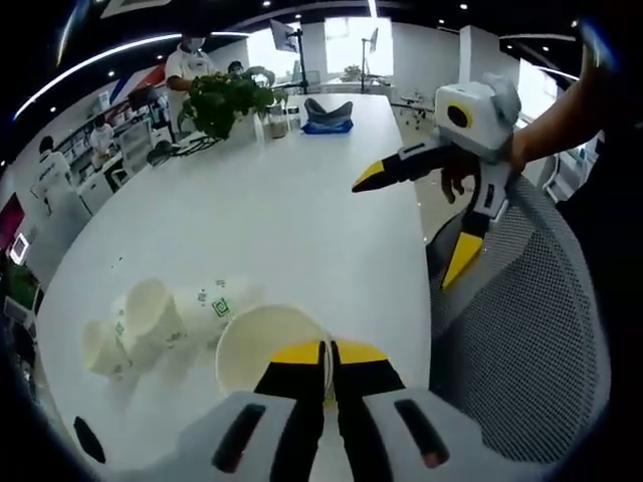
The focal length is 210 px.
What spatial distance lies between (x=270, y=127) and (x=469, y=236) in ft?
2.398

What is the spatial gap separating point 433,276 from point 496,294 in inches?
4.11

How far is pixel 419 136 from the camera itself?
285.5cm

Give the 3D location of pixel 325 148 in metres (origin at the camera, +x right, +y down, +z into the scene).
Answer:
(-0.002, -0.269, 0.580)

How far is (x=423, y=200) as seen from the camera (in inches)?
70.34

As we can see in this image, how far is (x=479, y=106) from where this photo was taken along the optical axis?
0.112 m

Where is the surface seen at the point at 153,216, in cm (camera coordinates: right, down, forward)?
(-44.6, -6.3, 41.4)

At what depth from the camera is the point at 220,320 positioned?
0.188m

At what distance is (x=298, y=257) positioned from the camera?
302mm

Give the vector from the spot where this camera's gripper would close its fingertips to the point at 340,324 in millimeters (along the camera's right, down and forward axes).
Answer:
(19, 46, 106)

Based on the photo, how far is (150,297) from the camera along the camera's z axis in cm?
16.4

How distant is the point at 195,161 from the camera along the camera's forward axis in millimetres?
635

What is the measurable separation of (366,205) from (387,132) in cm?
47.4

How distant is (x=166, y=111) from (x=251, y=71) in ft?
13.182

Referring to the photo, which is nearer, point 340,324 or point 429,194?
point 340,324

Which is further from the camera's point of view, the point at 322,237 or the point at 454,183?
the point at 322,237

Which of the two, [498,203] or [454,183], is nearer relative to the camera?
[498,203]

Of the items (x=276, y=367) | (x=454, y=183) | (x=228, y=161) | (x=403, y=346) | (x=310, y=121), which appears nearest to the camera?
(x=276, y=367)

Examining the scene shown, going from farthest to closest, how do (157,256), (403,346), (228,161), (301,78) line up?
(301,78)
(228,161)
(157,256)
(403,346)

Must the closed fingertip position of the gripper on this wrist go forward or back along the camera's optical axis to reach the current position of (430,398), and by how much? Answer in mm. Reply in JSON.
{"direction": "back", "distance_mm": 76}

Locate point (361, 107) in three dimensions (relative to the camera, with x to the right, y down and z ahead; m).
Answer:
(0.196, -0.735, 1.006)

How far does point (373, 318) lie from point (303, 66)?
2274 millimetres

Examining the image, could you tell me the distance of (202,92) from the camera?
0.459 meters

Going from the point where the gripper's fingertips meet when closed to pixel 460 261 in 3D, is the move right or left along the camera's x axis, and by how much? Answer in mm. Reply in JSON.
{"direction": "right", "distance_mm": 113}

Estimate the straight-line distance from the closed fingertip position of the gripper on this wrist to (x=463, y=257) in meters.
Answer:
0.123

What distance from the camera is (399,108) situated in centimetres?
386.6

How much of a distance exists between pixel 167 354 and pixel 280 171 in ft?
1.474
